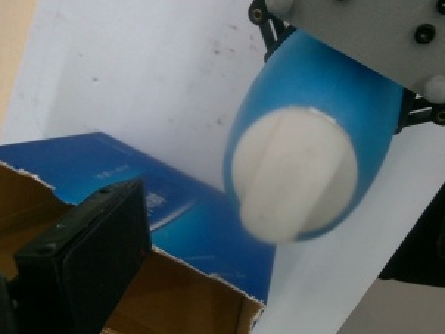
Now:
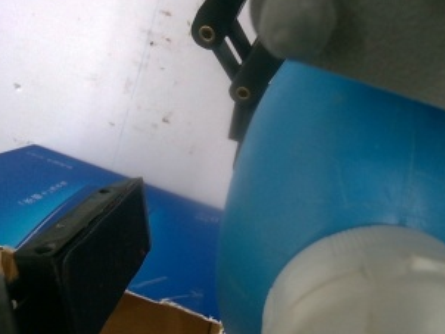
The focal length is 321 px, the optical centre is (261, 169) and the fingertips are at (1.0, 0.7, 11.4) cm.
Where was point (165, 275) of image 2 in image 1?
[213, 254]
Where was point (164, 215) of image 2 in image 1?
[207, 207]
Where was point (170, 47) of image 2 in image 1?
[232, 57]
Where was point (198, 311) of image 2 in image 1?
[242, 288]
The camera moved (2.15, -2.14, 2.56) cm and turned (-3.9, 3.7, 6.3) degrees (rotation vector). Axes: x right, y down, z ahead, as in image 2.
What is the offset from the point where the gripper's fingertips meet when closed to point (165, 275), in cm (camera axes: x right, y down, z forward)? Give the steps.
Same point in image 1: (213, 254)
Lens distortion: small
Without the rotation = (213, 254) rotated by (3.9, -3.7, -6.3) degrees = (201, 238)
Shift in y = 238 − 275 = -37 px
Pixels from centre = 238 − 169 = 69 px
Depth = (focal length × move down − pixels from centre × move ahead) / shift = (321 × (-2.14) − 69 × 2.56) / (-37) = (-686.94 − 176.64) / (-37) = -863.58 / (-37) = 23.3 cm
Right of the camera = (x − centre x) × depth / focal length = (165 − 261) × 23.3 / 321 = -7.0 cm
Down from the camera = (y − centre y) × depth / focal length = (275 − 169) × 23.3 / 321 = 7.7 cm
From the fingertips = (right, down, depth) − fingertips = (-7.0, 7.7, 23.3) − (1.0, 0.7, 11.4) = (-8.0, 7.0, 11.9) cm
Between the fingers? no
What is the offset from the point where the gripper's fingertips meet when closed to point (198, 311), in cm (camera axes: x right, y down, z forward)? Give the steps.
Same point in image 1: (242, 288)
Lens distortion: small
Without the rotation = (242, 288) rotated by (3.9, -3.7, -6.3) degrees = (234, 267)
Shift in y = 267 − 311 = -44 px
Pixels from centre = 267 − 169 = 98 px
Depth = (focal length × move down − pixels from centre × move ahead) / shift = (321 × (-2.14) − 98 × 2.56) / (-44) = (-686.94 − 250.88) / (-44) = -937.82 / (-44) = 21.3 cm
Right of the camera = (x − centre x) × depth / focal length = (198 − 261) × 21.3 / 321 = -4.2 cm
Down from the camera = (y − centre y) × depth / focal length = (311 − 169) × 21.3 / 321 = 9.4 cm
From the fingertips = (right, down, depth) − fingertips = (-4.2, 9.4, 21.3) − (1.0, 0.7, 11.4) = (-5.2, 8.7, 9.9) cm
Between the fingers? no
